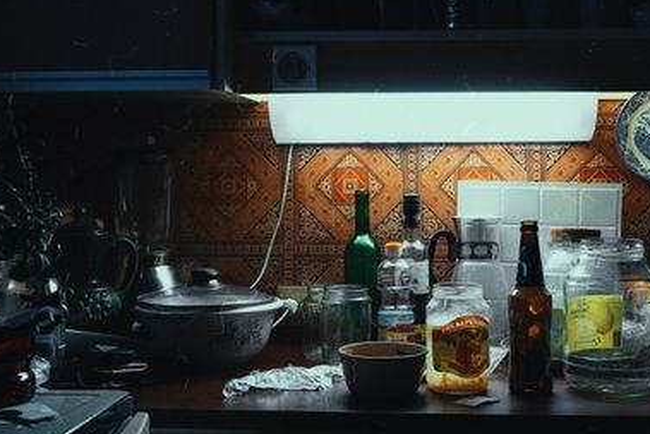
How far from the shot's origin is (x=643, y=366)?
168 centimetres

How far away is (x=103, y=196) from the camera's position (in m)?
2.25

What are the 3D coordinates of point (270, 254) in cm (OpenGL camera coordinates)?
(-13, -9, -223)

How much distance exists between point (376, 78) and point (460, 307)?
0.51 metres

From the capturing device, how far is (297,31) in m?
1.93

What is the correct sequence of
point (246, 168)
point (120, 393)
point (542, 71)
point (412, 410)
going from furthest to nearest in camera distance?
point (246, 168)
point (542, 71)
point (412, 410)
point (120, 393)

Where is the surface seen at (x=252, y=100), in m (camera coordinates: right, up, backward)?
(-0.16, 0.27, -2.17)

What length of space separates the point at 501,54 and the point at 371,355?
2.21ft

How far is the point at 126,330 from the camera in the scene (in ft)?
6.35

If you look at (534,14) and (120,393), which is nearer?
(120,393)

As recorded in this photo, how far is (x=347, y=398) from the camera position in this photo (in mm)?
1655

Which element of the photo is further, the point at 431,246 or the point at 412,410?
the point at 431,246

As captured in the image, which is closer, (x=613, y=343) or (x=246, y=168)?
(x=613, y=343)

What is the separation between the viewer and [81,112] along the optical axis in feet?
7.39

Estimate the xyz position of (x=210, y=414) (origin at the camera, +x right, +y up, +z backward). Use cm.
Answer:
(-19, -32, -159)

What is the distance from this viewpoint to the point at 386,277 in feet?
6.56

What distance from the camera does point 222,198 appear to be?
2244 mm

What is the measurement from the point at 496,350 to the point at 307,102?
27.4 inches

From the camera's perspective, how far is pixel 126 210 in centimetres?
221

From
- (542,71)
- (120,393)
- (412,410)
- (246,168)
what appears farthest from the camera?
(246,168)

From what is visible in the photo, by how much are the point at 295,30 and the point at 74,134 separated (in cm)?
64

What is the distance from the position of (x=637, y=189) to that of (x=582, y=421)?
30.7 inches

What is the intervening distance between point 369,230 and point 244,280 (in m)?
0.33
